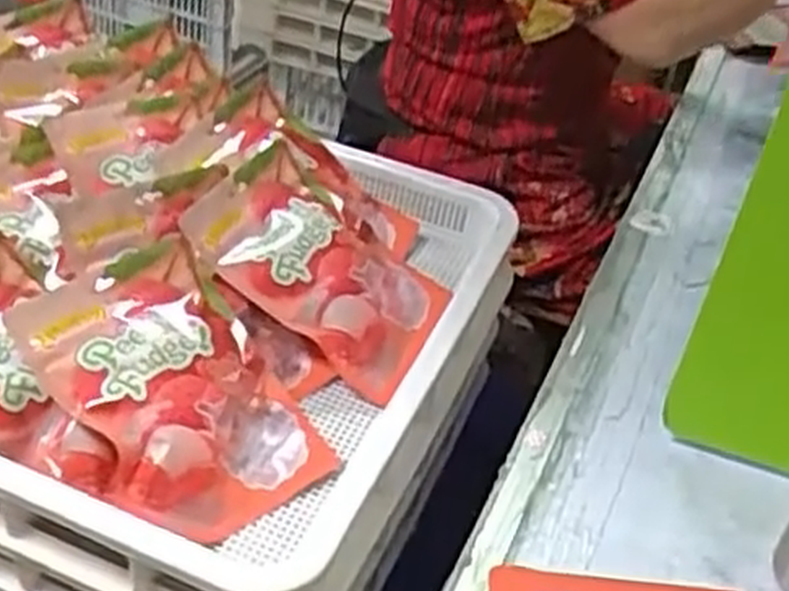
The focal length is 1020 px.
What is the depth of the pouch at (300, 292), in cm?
84.1
